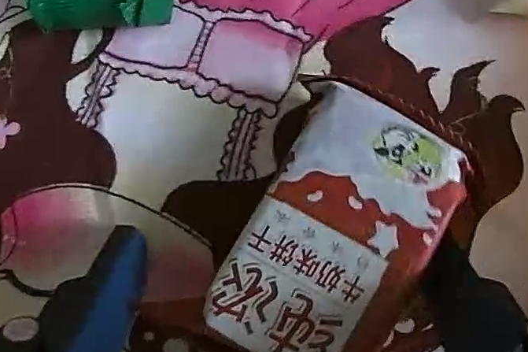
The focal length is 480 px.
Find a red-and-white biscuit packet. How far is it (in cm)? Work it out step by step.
Position in the image: (343, 238)
Opposite edges: (262, 199), (416, 284)
Size in the image = sqrt((416 - 262)**2 + (284 - 199)**2) = 176 px
True size ~ 3.9 cm
Depth = focal length * true size / size in the image = 480 * 3.9 / 176 = 10.6 cm
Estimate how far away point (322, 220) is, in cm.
10.1
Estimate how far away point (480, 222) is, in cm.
12.2
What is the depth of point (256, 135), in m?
0.131
